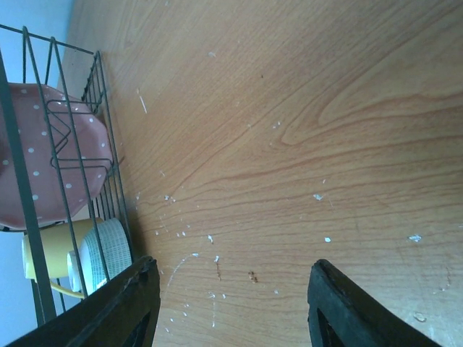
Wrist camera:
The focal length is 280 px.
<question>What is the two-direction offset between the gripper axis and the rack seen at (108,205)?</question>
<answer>Left: 20 cm and down: 19 cm.</answer>
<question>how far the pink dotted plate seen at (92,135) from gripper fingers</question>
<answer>38 cm.</answer>
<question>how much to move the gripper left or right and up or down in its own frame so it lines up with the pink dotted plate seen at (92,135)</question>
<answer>Left: 21 cm and down: 7 cm.</answer>
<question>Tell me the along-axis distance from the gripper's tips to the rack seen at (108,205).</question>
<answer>31 cm.</answer>
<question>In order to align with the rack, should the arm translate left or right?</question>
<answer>Left.</answer>
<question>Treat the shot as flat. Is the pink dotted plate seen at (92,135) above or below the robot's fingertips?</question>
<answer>Above.</answer>
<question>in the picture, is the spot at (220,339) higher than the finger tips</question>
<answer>No.</answer>
